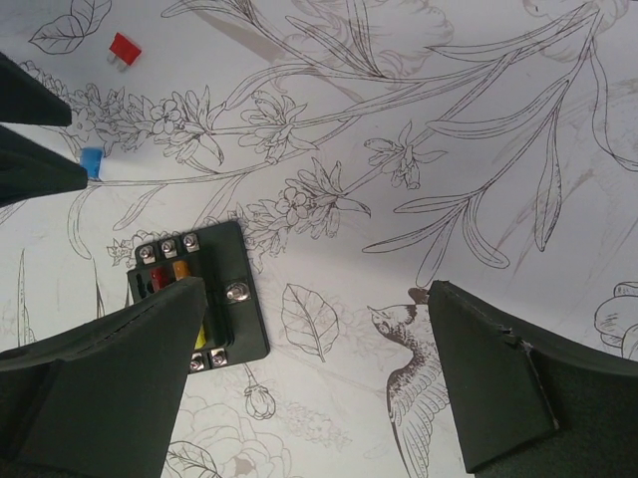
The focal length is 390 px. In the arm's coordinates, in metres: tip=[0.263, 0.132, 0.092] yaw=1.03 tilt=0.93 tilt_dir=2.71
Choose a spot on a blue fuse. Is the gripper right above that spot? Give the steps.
Blue fuse: at (92, 154)
Going straight down, the gripper lands at: (333, 277)
Offset right in the image ~ -0.159 m
Offset up in the image ~ 0.080 m
Image right, in the arm's axes = (cos(yaw), sin(yaw)) = (cos(1.03), sin(1.03)) = (0.515, 0.857)
Image up, in the arm's axes = (-sin(yaw), cos(yaw)) = (-0.857, 0.515)
Move = offset right * image right + offset up * image up = -0.159 * (0.515, 0.857) + 0.080 * (-0.857, 0.515) = (-0.150, -0.095) m
Goal = tip + move = (0.263, 0.132) + (-0.150, -0.095) = (0.113, 0.037) m
Distance to move = sqrt((-0.150)**2 + (-0.095)**2) = 0.178 m
Lined up (within 0.02 m)? 0.178 >= 0.02, so no
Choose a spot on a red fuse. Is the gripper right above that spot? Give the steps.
Red fuse: at (125, 52)
Going straight down, the gripper lands at: (333, 277)
Offset right in the image ~ -0.134 m
Offset up in the image ~ 0.145 m
Image right, in the arm's axes = (cos(yaw), sin(yaw)) = (cos(1.03), sin(1.03)) = (0.515, 0.857)
Image up, in the arm's axes = (-sin(yaw), cos(yaw)) = (-0.857, 0.515)
Move = offset right * image right + offset up * image up = -0.134 * (0.515, 0.857) + 0.145 * (-0.857, 0.515) = (-0.193, -0.040) m
Goal = tip + move = (0.263, 0.132) + (-0.193, -0.040) = (0.070, 0.092) m
Distance to move = sqrt((-0.193)**2 + (-0.040)**2) = 0.197 m
Lined up (within 0.02 m)? 0.197 >= 0.02, so no
